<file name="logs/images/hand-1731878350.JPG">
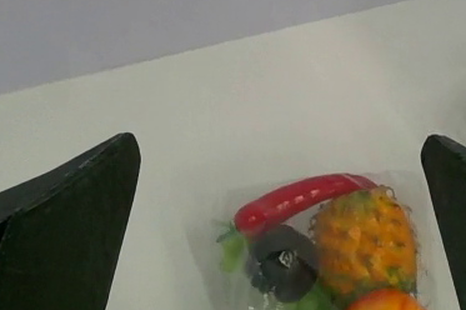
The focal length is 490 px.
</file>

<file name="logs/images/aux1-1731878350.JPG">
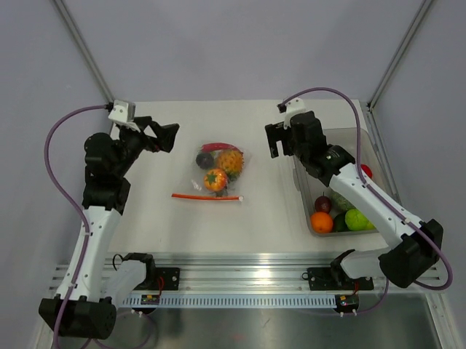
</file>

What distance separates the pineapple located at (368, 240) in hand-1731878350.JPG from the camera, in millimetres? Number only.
432
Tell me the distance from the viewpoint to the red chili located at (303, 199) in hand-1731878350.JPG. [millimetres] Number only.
462
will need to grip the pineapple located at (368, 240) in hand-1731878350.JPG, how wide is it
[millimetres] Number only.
91
